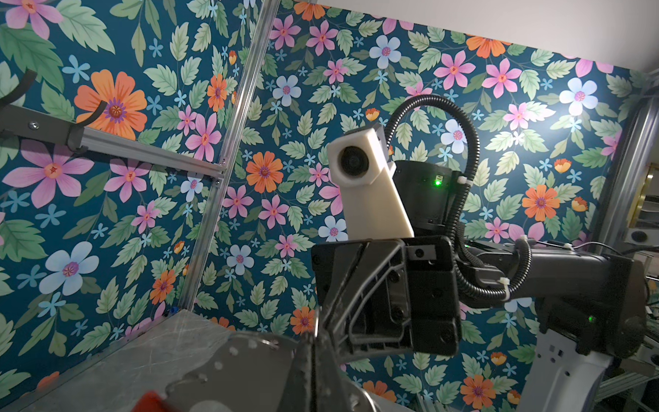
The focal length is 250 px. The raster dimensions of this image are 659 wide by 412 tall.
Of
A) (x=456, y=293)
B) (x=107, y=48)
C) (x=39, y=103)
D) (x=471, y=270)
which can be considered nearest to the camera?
(x=456, y=293)

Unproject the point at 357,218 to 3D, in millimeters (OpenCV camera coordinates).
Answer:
(21, 9, 195)

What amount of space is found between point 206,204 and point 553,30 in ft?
3.47

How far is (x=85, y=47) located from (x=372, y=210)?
17.89 inches

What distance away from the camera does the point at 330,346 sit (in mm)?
84

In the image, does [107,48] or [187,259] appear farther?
[187,259]

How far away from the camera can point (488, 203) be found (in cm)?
69.4

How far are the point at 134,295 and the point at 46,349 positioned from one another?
167 mm

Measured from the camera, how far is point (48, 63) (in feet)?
0.97

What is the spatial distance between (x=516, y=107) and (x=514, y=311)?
19.97 inches

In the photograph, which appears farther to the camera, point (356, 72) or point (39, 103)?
point (356, 72)

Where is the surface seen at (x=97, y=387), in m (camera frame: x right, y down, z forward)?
(-0.407, 0.297, 0.412)

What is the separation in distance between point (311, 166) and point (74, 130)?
51.2cm

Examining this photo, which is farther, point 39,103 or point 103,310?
point 103,310

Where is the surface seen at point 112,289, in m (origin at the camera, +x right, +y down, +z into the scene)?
(-0.450, 0.161, 0.490)

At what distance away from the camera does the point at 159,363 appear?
1.649 ft

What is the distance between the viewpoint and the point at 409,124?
710 millimetres

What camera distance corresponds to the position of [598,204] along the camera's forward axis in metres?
0.67

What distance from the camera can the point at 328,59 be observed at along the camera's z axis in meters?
0.73

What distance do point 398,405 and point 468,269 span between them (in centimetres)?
59.8

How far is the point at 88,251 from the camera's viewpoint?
42.1cm

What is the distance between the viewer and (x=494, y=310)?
0.70m

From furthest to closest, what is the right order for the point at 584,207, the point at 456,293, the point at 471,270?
the point at 584,207, the point at 471,270, the point at 456,293
